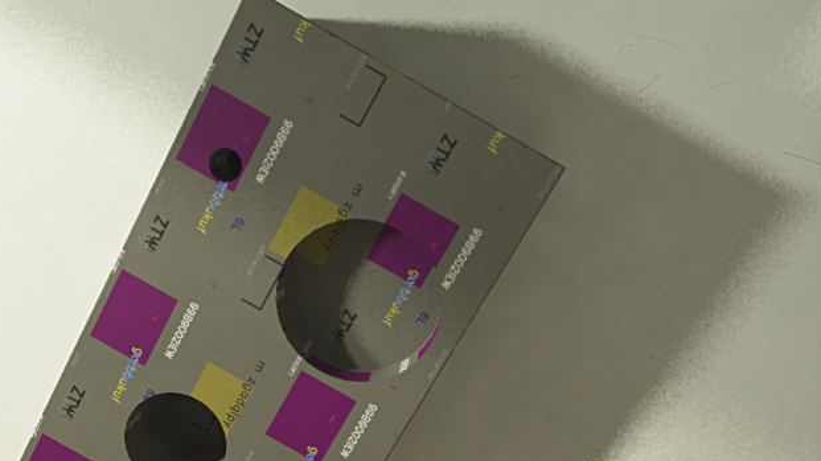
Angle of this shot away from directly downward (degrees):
9
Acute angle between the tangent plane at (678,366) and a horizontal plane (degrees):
0
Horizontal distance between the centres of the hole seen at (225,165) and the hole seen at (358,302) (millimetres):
51
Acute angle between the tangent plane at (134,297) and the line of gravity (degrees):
90
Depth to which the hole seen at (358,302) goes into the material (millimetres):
10
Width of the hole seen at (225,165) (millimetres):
9
